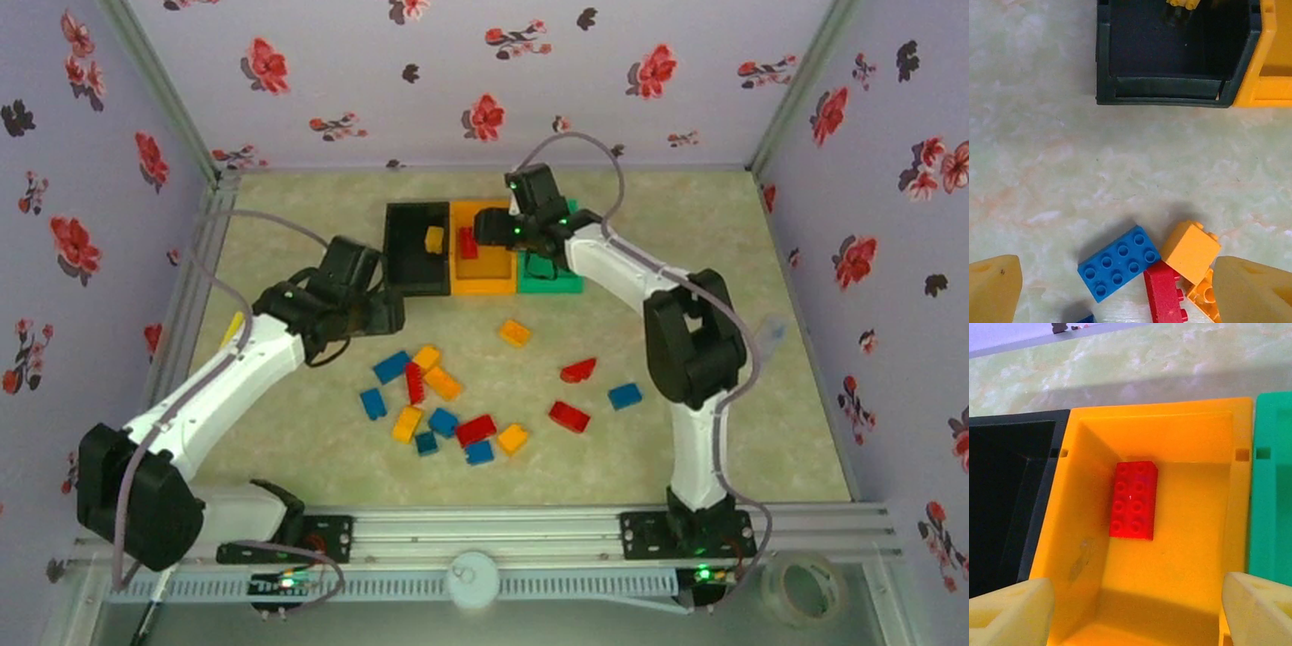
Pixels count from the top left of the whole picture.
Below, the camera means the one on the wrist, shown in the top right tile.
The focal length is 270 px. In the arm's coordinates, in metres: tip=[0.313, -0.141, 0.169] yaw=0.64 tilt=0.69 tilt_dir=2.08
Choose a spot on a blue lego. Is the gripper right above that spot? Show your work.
Blue lego: pixel (1119, 263)
Going straight down, the gripper lands at: (1098, 229)
Error right in the picture: about 0.017 m
Error up in the picture: about -0.026 m
Picture right, in the arm's axes = (cos(yaw), sin(yaw)) = (cos(0.64), sin(0.64)) = (0.802, 0.597)
Picture up, in the arm's axes = (-sin(yaw), cos(yaw)) = (-0.597, 0.802)
Move = error right * picture right + error up * picture up = 0.017 * (0.802, 0.597) + (-0.026) * (-0.597, 0.802) = (0.029, -0.011) m
Target = tip + move = (0.313, -0.141) + (0.029, -0.011) = (0.342, -0.152) m
Length of the move = sqrt(0.029^2 + (-0.011)^2) = 0.031 m
Lined up (within 0.02 m)? 0.031 >= 0.02, so no
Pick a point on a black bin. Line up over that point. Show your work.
Black bin: pixel (1169, 52)
Going straight down, the gripper lands at: (1098, 229)
Error right in the picture: about 0.066 m
Error up in the picture: about 0.173 m
Picture right, in the arm's axes = (cos(yaw), sin(yaw)) = (cos(0.64), sin(0.64)) = (0.802, 0.597)
Picture up, in the arm's axes = (-sin(yaw), cos(yaw)) = (-0.597, 0.802)
Move = error right * picture right + error up * picture up = 0.066 * (0.802, 0.597) + 0.173 * (-0.597, 0.802) = (-0.050, 0.178) m
Target = tip + move = (0.313, -0.141) + (-0.050, 0.178) = (0.263, 0.037) m
Length of the move = sqrt((-0.050)^2 + 0.178^2) = 0.185 m
Lined up before the move (within 0.02 m)? 0.185 >= 0.02, so no
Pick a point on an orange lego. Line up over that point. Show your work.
Orange lego: pixel (1190, 249)
Going straight down, the gripper lands at: (1098, 229)
Error right in the picture: about 0.073 m
Error up in the picture: about -0.014 m
Picture right, in the arm's axes = (cos(yaw), sin(yaw)) = (cos(0.64), sin(0.64)) = (0.802, 0.597)
Picture up, in the arm's axes = (-sin(yaw), cos(yaw)) = (-0.597, 0.802)
Move = error right * picture right + error up * picture up = 0.073 * (0.802, 0.597) + (-0.014) * (-0.597, 0.802) = (0.067, 0.032) m
Target = tip + move = (0.313, -0.141) + (0.067, 0.032) = (0.380, -0.109) m
Length of the move = sqrt(0.067^2 + 0.032^2) = 0.074 m
Lined up before the move (within 0.02 m)? 0.074 >= 0.02, so no
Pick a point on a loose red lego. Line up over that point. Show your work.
Loose red lego: pixel (1166, 299)
Going straight down, the gripper lands at: (1098, 229)
Error right in the picture: about 0.053 m
Error up in the picture: about -0.052 m
Picture right, in the arm's axes = (cos(yaw), sin(yaw)) = (cos(0.64), sin(0.64)) = (0.802, 0.597)
Picture up, in the arm's axes = (-sin(yaw), cos(yaw)) = (-0.597, 0.802)
Move = error right * picture right + error up * picture up = 0.053 * (0.802, 0.597) + (-0.052) * (-0.597, 0.802) = (0.074, -0.010) m
Target = tip + move = (0.313, -0.141) + (0.074, -0.010) = (0.387, -0.151) m
Length of the move = sqrt(0.074^2 + (-0.010)^2) = 0.075 m
Lined up before the move (within 0.02 m)? 0.075 >= 0.02, so no
